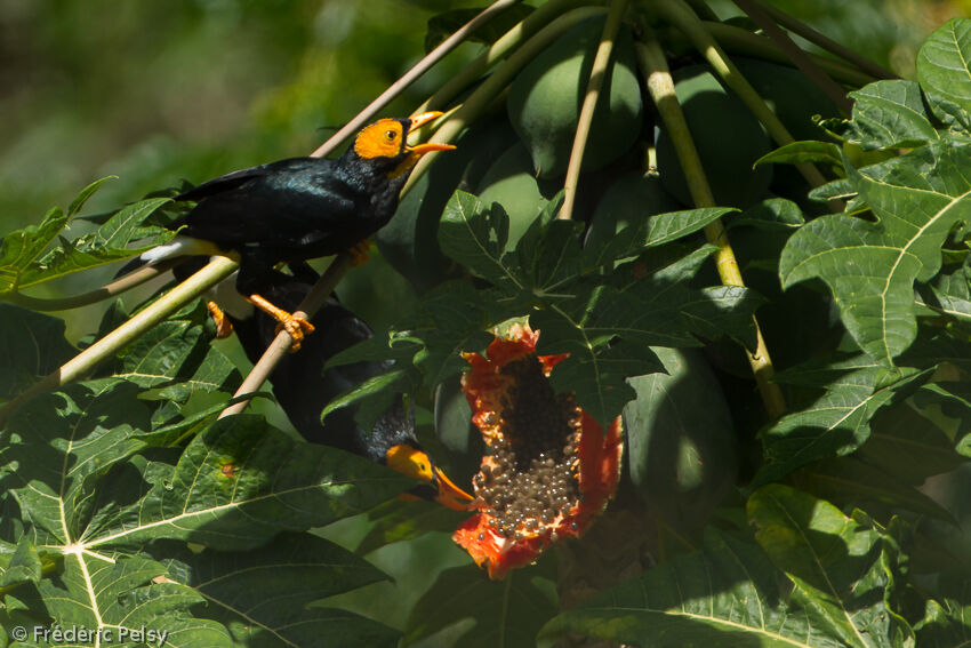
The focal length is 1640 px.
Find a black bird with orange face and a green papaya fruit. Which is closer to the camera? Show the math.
Black bird with orange face: pixel (299, 208), depth ≈ 138.2 cm
Green papaya fruit: pixel (681, 441), depth ≈ 117.7 cm
Compare the depths: 117.7 < 138.2
Answer: green papaya fruit
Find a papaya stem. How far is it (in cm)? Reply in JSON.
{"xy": [705, 198], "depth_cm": 119.4}
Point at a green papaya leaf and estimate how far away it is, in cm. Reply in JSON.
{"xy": [245, 490], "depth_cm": 115.4}
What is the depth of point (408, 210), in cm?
136.5
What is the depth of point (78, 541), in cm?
116.6
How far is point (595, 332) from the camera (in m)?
1.12
